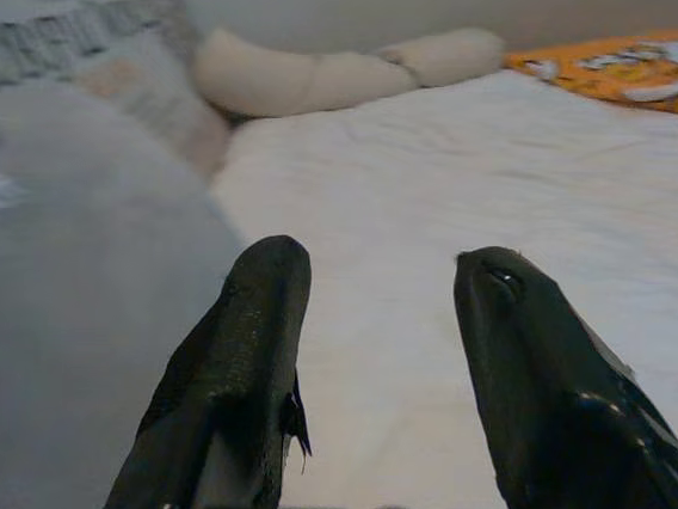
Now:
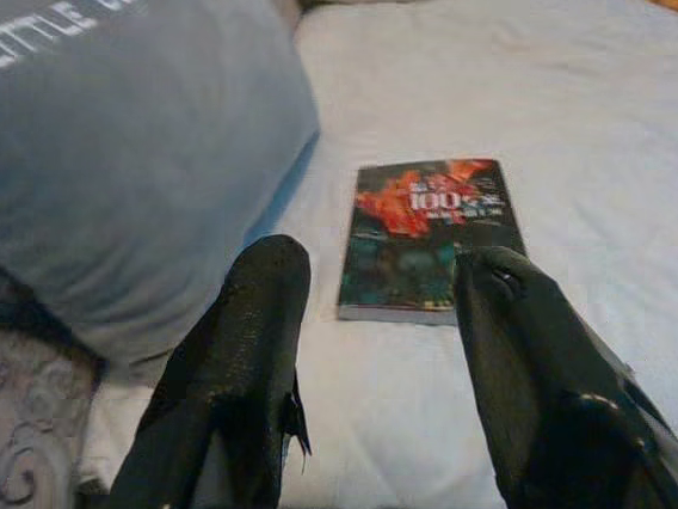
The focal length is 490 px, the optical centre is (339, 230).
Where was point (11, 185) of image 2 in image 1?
out of view
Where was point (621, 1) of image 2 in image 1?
[541, 93]
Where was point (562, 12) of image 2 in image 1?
[490, 108]
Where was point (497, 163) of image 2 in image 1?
hidden
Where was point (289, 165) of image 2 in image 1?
hidden
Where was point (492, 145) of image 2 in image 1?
hidden
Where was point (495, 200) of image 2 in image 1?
hidden
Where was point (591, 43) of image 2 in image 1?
[526, 140]
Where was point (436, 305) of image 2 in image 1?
out of view
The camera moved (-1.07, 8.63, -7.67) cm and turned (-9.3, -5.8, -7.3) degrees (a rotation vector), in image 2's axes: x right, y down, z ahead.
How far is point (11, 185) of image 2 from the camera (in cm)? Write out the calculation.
Match in image 1: out of view, so can't triangulate
Depth by eye: about 26.4 cm
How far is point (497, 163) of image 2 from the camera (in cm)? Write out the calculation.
Match in image 1: hidden, so can't triangulate
Depth by eye: about 49.8 cm
